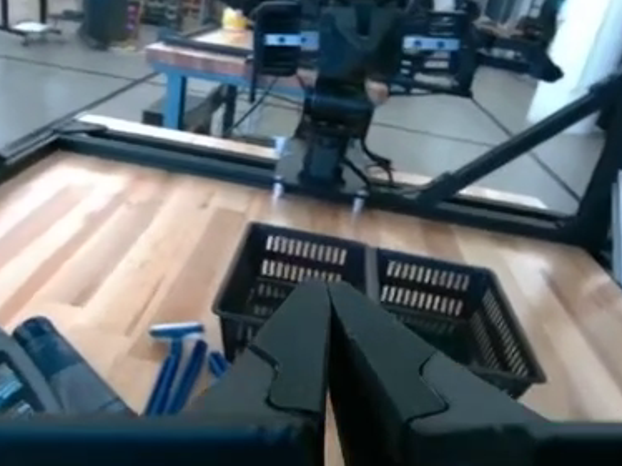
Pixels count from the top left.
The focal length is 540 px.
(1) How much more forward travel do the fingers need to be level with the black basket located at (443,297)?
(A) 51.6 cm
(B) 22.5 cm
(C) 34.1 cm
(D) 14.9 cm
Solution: (C) 34.1 cm
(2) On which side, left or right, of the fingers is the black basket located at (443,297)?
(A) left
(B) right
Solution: (B) right
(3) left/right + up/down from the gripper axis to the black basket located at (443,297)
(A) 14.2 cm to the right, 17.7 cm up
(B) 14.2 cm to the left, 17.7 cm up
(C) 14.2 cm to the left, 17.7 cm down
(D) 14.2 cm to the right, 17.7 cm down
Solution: (D) 14.2 cm to the right, 17.7 cm down
